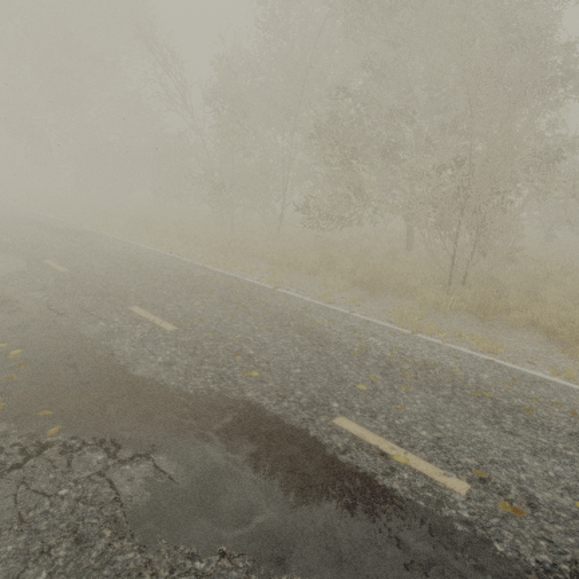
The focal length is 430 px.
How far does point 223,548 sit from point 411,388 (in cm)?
329

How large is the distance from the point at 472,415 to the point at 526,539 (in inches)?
72.5

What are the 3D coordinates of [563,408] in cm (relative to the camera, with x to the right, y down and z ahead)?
(357, 151, 564)

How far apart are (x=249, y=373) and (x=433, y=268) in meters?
10.0

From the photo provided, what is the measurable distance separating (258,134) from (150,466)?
15507 mm

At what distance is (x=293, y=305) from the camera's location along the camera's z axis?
9.32m

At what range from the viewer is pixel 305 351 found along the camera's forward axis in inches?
269

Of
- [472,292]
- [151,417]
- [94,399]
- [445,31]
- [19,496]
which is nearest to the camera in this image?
[19,496]

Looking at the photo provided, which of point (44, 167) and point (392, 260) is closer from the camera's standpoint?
point (392, 260)

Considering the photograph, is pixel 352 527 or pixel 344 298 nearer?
pixel 352 527

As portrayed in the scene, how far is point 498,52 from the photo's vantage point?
41.4ft

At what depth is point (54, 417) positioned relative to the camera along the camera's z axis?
486 cm

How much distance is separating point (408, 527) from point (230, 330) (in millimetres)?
4491

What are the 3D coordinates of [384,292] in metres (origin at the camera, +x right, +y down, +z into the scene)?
(2.63, 0.01, 11.74)

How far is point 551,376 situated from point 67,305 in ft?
28.1

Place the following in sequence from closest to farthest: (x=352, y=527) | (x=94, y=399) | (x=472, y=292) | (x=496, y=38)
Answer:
(x=352, y=527) → (x=94, y=399) → (x=472, y=292) → (x=496, y=38)

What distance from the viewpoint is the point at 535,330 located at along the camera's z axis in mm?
9322

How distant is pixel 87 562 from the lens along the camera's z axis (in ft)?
10.7

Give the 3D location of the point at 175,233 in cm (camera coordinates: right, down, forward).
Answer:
(-476, -246, 1806)

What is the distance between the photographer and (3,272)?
1030 centimetres

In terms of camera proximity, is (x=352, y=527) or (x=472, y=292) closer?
(x=352, y=527)

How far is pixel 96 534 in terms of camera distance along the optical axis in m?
3.48

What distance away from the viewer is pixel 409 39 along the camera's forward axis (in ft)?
55.8
